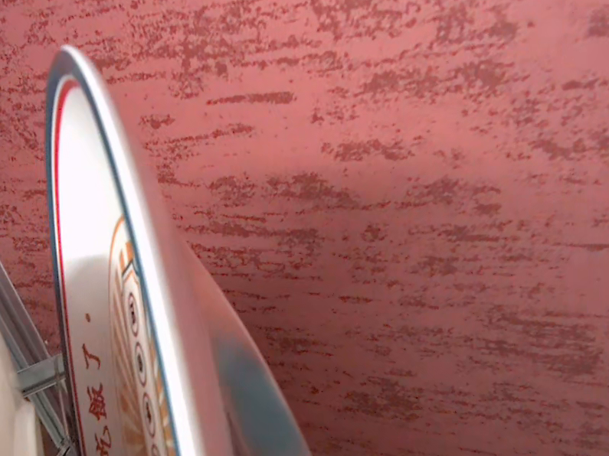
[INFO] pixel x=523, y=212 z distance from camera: 34.8 cm
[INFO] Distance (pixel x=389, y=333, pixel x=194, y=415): 37.9 cm
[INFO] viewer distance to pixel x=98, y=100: 8.7 cm
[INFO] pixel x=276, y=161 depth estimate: 37.9 cm
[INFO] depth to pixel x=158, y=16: 35.1 cm
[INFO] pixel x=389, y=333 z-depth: 42.7 cm
